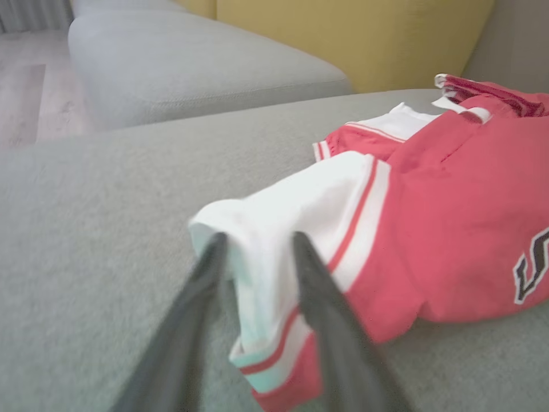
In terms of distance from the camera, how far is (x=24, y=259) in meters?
0.145

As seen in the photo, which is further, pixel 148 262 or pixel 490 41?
pixel 490 41

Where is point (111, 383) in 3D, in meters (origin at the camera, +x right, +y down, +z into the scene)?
(-0.067, 0.074, 0.107)

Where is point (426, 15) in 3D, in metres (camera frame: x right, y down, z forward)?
(0.327, -0.410, 0.617)

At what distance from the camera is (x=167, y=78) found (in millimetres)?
512

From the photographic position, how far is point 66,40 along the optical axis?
2.148 m

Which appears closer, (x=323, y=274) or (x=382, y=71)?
(x=323, y=274)

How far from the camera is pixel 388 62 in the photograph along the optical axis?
0.688 metres

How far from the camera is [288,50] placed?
29.75 inches

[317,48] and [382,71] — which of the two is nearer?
[382,71]

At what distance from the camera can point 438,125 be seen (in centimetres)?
27.7

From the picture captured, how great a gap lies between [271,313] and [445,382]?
0.319 feet

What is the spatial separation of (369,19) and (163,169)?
0.699m

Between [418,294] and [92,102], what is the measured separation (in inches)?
33.58

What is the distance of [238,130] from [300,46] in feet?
2.488

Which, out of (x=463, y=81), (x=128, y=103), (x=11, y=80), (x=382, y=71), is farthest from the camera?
(x=11, y=80)

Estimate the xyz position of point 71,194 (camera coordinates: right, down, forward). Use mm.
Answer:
(-147, -9, 192)

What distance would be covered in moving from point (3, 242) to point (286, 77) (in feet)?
1.881

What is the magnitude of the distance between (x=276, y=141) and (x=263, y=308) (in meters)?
0.207

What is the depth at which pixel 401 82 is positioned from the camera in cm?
70.2

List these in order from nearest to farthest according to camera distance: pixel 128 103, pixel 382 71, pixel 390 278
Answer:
pixel 390 278
pixel 128 103
pixel 382 71

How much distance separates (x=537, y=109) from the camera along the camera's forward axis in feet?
1.153

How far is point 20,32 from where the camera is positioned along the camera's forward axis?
2.335 meters
